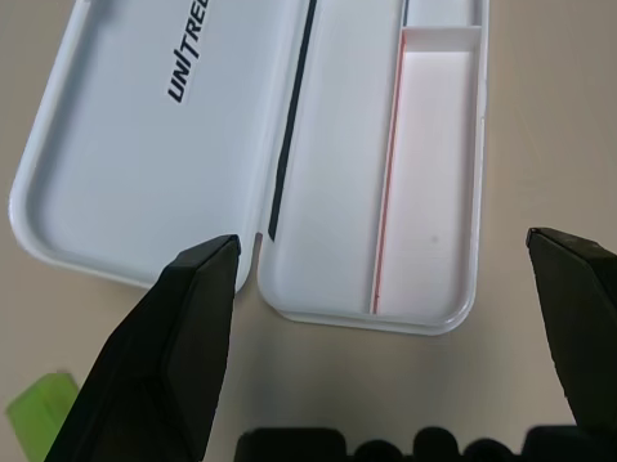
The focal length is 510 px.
Q1. Can you tell me which is farther away, the surface at (258,158) or the surface at (514,378)? Answer in JSON.
A1. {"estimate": "surface at (258,158)"}

Q2. Does the surface at (341,340) lie beyond 38 centimetres of the camera? Answer in JSON.
A2. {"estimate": false}

Q3. What's the range from the camera to the surface at (430,270) (cm)? Answer in JSON.
A3. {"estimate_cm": 20.0}

Q4. Guess how far the surface at (40,416) is from the lens. Use cm. Answer in JSON.
A4. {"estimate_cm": 20.9}

Q5. The surface at (168,166) is how far from the camera (cm)? Answer in JSON.
A5. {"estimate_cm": 19.2}

Q6. How far is the surface at (314,225) from where the picture was taken (cm)? Answer in JSON.
A6. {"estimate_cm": 21.5}

